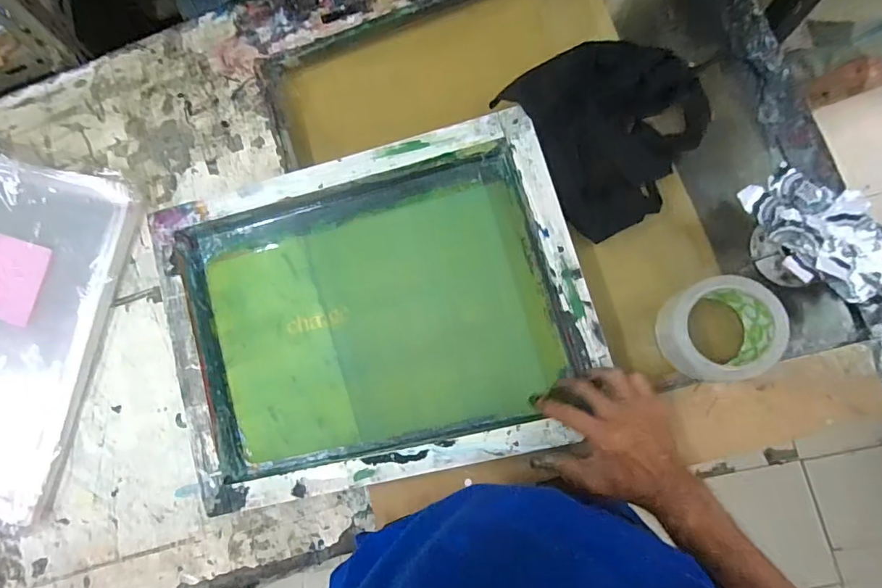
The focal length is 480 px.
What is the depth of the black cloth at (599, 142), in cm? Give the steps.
Endpoints: (548, 170), (697, 71)
Real span ≈ 19.9 cm
Apparent span = √((697 − 548)² + (170 − 71)²) = 179 px
Distance from the camera = focal length × real span / apparent span = 480 × 19.9 / 179 = 53.4 cm
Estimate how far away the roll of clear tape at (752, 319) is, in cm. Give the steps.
Endpoints: (654, 329), (790, 329)
Real span ≈ 13.8 cm
Apparent span = 790 − 654 = 136 px
Distance from the camera = focal length × real span / apparent span = 480 × 13.8 / 136 = 48.7 cm
